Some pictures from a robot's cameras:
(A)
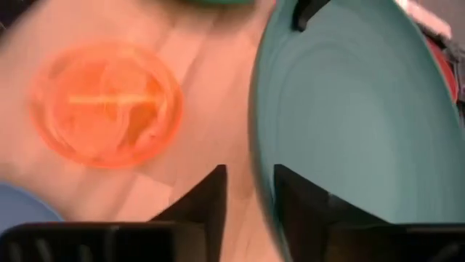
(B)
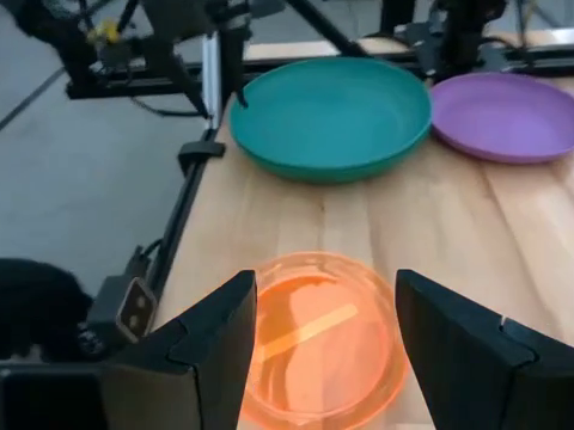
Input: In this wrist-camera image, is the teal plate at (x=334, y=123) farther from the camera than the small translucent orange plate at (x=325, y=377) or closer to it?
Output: farther
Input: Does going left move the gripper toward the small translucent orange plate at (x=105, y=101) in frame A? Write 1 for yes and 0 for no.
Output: 1
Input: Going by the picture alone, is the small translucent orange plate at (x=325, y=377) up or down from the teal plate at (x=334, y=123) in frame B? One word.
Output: down
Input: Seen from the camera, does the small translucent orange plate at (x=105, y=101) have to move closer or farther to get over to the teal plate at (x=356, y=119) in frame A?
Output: closer
